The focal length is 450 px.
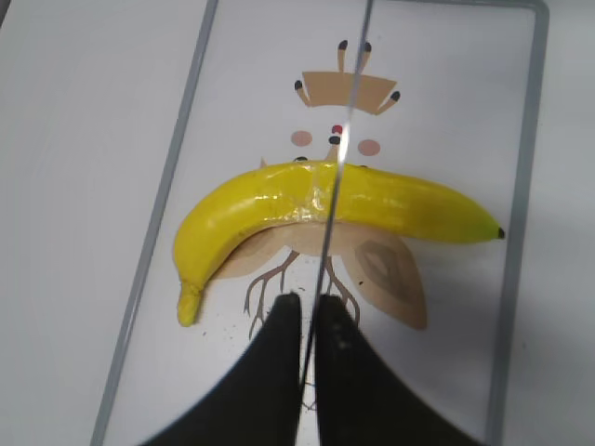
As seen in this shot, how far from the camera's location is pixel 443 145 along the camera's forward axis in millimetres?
277

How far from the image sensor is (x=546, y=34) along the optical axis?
11.05 inches

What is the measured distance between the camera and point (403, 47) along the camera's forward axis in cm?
29.5

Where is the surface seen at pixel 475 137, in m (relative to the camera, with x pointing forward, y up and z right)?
(0.275, 0.043, 0.105)

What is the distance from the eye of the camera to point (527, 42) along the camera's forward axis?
0.282m

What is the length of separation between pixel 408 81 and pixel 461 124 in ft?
0.143

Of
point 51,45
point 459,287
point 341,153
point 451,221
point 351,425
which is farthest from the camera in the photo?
point 51,45

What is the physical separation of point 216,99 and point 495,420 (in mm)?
255

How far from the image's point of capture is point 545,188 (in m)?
0.264

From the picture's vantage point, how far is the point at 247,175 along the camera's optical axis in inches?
10.32

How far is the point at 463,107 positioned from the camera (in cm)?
28.0

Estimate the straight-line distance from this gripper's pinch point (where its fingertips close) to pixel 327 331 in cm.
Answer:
2.4

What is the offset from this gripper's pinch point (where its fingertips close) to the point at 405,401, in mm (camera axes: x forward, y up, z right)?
(-47, 2, 15)

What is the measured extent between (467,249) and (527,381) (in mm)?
75

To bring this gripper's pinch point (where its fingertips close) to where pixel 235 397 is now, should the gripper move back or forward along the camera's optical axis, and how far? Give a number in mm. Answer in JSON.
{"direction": "back", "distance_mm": 47}

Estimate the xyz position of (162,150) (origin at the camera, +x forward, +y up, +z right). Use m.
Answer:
(0.315, 0.040, -0.095)

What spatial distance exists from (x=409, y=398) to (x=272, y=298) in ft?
0.675

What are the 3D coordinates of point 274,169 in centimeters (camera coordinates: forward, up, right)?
(25.8, 2.3, -1.4)

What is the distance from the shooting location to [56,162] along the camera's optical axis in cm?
33.0

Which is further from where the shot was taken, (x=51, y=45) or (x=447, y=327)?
(x=51, y=45)

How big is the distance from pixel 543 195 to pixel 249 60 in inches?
8.03

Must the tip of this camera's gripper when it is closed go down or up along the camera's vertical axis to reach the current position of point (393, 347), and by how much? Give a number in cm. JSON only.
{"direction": "down", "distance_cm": 4.5}

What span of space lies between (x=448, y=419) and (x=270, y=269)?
12.7 centimetres

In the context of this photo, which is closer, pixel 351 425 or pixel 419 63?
pixel 351 425

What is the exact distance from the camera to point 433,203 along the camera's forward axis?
0.238 meters

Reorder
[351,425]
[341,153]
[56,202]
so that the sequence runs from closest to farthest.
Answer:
[351,425]
[341,153]
[56,202]

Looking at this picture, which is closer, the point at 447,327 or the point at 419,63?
the point at 447,327
